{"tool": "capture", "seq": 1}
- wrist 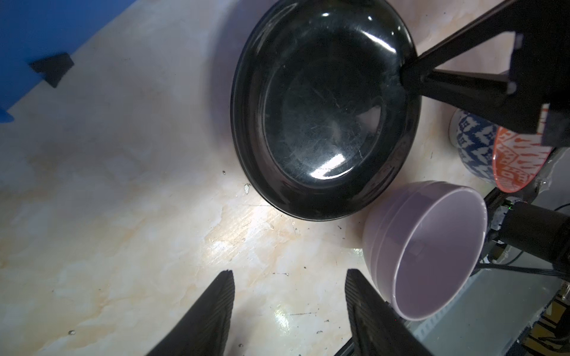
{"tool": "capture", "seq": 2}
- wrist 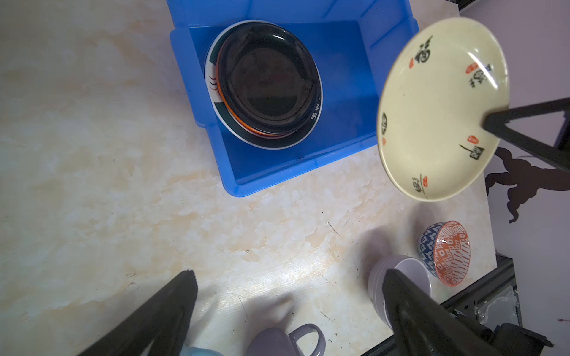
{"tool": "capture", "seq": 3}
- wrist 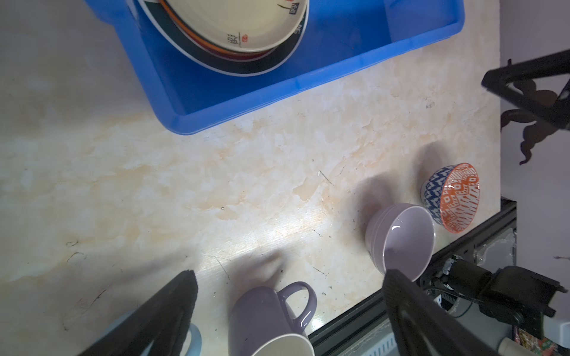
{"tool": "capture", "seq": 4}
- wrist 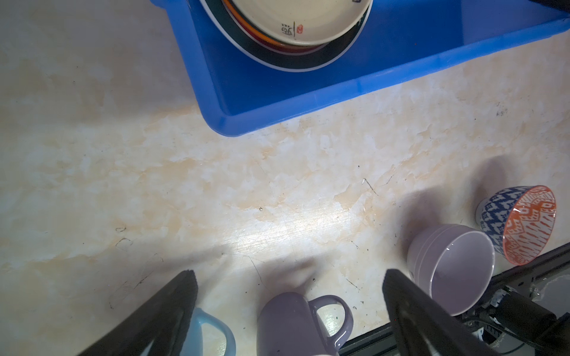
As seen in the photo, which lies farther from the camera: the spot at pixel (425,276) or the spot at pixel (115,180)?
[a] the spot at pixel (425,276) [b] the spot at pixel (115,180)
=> a
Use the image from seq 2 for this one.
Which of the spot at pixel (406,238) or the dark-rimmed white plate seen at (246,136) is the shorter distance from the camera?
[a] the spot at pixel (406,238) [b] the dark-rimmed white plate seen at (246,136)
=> b
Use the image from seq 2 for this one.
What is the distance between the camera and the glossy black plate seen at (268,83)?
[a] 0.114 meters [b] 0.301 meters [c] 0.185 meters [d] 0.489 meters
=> b
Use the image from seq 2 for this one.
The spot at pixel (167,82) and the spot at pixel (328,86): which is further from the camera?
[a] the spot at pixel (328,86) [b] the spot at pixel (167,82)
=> a
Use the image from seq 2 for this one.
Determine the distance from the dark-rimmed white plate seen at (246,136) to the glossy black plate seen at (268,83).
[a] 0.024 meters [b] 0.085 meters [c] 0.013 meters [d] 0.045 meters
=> b
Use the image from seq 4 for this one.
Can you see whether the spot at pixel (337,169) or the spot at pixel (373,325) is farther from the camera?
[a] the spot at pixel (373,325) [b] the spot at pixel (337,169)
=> a
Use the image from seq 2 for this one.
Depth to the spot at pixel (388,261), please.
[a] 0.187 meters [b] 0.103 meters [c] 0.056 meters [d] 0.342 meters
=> d
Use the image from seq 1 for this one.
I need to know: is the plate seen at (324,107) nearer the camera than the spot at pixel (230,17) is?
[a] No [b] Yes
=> a
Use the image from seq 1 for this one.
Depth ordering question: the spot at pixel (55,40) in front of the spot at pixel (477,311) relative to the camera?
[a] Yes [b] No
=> a
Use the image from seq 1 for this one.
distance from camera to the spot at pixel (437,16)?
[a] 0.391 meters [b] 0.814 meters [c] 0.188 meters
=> c
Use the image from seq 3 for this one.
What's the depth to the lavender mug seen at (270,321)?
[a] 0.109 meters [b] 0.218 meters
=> b
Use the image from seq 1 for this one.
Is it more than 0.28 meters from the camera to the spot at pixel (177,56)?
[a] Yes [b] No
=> b
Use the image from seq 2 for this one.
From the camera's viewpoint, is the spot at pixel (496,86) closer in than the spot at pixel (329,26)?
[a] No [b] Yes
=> b
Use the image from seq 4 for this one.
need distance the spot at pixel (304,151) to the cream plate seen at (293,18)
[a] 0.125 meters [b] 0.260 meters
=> a
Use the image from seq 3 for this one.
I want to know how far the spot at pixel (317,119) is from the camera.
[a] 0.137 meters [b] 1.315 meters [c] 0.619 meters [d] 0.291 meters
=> d
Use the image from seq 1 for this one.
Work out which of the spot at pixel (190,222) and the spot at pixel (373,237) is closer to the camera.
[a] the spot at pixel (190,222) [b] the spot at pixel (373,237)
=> a
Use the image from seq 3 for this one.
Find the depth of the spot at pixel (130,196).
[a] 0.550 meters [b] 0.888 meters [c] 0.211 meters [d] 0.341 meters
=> c
